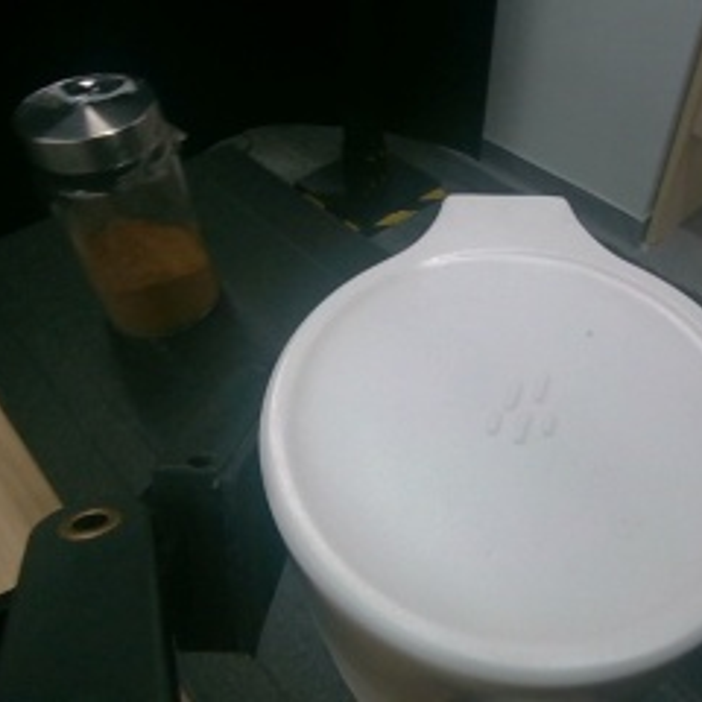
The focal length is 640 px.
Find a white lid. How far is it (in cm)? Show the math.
Location: (525, 440)
Edge pixels: (352, 280), (665, 666)
Apparent size = √((665 - 352)² + (666 - 280)²) = 497 px
True size ≈ 6.1 cm
Distance = focal length · true size / apparent size = 640 · 6.1 / 497 = 7.9 cm
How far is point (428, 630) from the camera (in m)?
0.06
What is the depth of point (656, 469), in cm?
7.3
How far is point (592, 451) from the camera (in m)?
0.07
